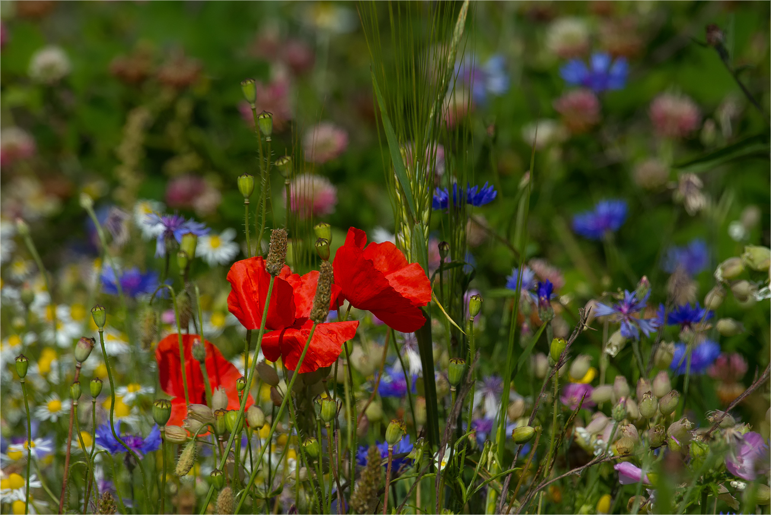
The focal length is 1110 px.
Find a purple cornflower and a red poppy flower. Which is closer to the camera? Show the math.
Purple cornflower: pixel (628, 315), depth ≈ 62.0 cm
Red poppy flower: pixel (286, 314), depth ≈ 52.8 cm
Depths: 52.8 < 62.0
Closer to the camera: red poppy flower
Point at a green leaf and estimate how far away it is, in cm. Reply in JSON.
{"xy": [394, 151], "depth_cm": 54.6}
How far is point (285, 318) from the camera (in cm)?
52.9
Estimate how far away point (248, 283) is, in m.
0.530
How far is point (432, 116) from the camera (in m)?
0.552
